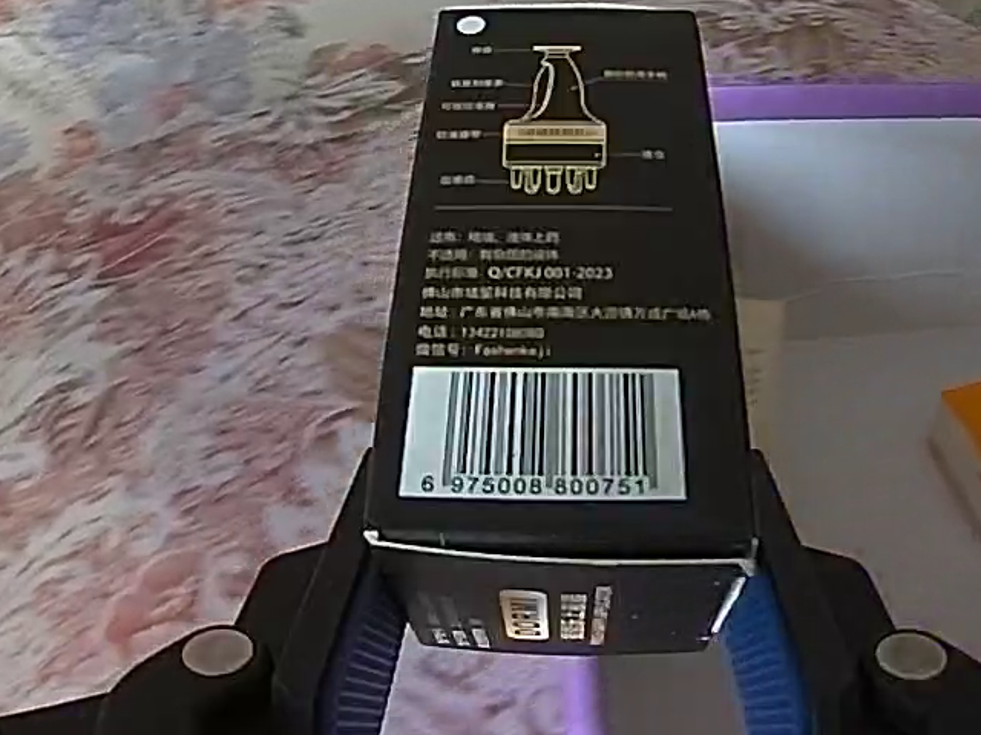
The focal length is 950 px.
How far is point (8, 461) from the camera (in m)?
0.33
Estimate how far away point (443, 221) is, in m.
0.11
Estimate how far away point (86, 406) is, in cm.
35.2
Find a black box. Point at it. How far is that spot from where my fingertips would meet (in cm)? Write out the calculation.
Where the fingertips would meet: at (555, 477), depth ≈ 13.1 cm
Black box: at (567, 308), depth ≈ 10.1 cm
Ahead = object depth - fingertip depth = 10.1 - 13.1 = -3.0 cm
Right of the fingertips ≈ 0.1 cm
Down from the fingertips ≈ -2.7 cm
Total distance = √(ahead² + right² + down²) = √((-3.0)² + 0.1² + (-2.7)²) = 4.0 cm
